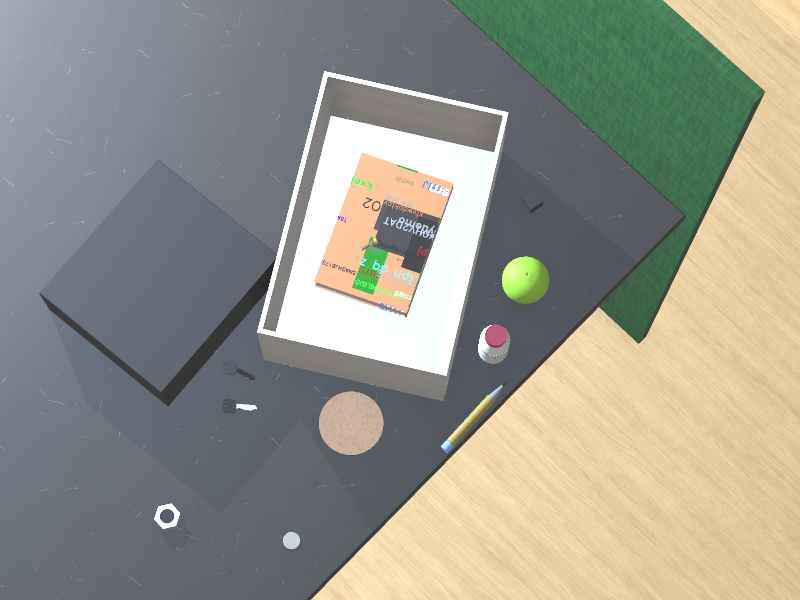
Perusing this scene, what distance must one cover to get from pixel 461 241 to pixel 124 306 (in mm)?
491

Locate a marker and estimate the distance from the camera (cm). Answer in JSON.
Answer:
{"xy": [471, 420], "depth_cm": 310.5}

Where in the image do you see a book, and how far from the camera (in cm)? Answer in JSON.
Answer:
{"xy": [398, 231], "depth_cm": 315.5}

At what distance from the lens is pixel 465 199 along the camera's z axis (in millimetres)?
3195

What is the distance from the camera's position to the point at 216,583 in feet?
10.047

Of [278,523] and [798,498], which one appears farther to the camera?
[798,498]

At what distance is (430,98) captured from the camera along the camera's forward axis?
3056mm

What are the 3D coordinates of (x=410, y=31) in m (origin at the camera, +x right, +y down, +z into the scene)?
(0.015, -0.394, 3.261)

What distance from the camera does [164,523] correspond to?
3065 mm

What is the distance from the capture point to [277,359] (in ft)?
10.219

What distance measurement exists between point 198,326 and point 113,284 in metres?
0.133

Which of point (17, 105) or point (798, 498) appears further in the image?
point (798, 498)

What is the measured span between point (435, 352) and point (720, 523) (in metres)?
1.036

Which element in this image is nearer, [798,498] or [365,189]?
[365,189]

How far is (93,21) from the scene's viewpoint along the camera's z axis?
3.263 m

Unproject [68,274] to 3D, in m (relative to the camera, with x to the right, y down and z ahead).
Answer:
(-0.457, -0.035, 3.069)

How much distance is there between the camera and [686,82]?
2884mm

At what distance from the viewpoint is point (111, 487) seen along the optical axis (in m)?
3.094

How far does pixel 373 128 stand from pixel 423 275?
23.2 centimetres
